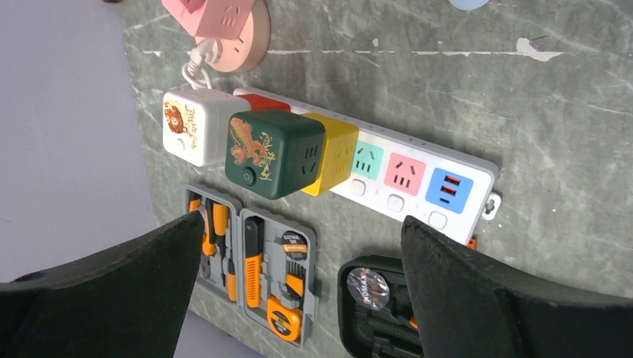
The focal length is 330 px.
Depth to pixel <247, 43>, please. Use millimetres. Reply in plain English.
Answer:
The distance from the camera to pixel <247, 43> is 373 mm.
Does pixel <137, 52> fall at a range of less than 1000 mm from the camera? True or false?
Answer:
true
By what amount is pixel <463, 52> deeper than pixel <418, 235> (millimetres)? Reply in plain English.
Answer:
With pixel <418, 235> set to zero depth, pixel <463, 52> sits at 160 mm.
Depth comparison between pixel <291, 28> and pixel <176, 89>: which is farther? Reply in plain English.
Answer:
Comparing pixel <291, 28> with pixel <176, 89>, the object at greater depth is pixel <176, 89>.
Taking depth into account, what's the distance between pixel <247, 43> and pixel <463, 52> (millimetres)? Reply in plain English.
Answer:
The estimated distance from pixel <463, 52> to pixel <247, 43> is 227 mm.
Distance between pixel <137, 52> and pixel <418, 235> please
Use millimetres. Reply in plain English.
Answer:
The Euclidean distance from pixel <137, 52> to pixel <418, 235> measures 574 mm.
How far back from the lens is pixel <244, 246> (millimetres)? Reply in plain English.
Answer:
Relative to the camera, pixel <244, 246> sits at a depth of 494 mm.
